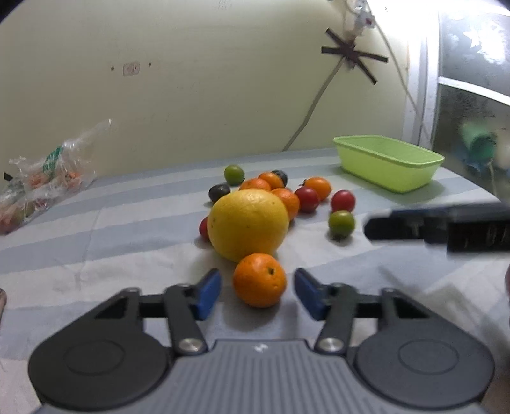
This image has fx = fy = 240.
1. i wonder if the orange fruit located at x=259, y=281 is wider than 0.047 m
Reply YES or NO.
NO
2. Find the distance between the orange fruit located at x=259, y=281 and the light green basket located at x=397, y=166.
0.261 m
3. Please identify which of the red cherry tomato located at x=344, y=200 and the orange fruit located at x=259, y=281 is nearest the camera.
the orange fruit
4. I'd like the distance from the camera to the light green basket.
0.286 m
